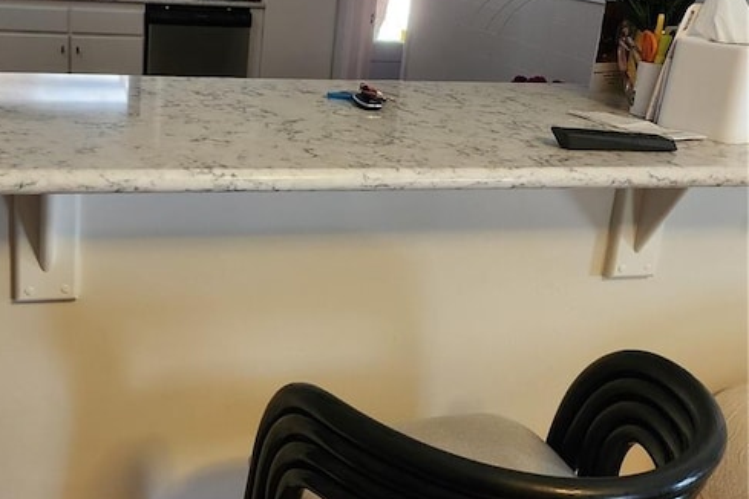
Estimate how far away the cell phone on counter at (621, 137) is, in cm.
116.8
